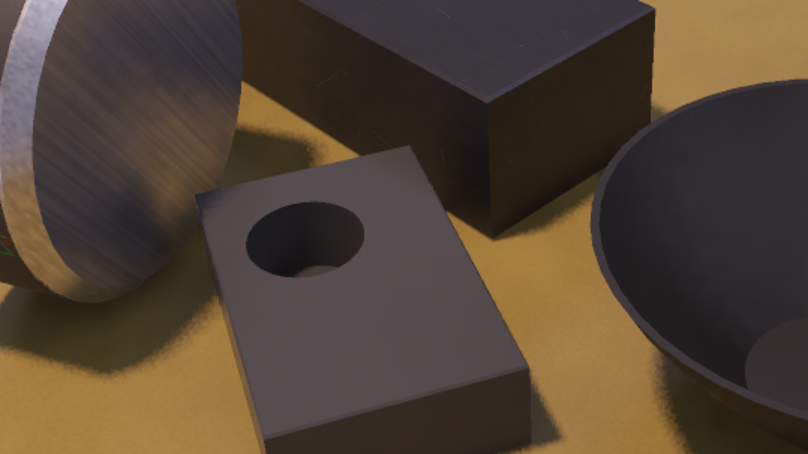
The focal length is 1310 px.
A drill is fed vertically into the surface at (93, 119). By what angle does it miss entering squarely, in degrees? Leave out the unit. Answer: 90
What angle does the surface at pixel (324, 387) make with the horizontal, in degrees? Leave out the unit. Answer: 0
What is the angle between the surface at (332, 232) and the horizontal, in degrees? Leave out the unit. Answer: 90
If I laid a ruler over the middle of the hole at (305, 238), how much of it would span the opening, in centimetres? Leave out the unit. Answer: 2.5
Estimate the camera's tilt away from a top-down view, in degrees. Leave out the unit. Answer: 51
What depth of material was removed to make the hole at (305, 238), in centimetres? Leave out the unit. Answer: 1.8
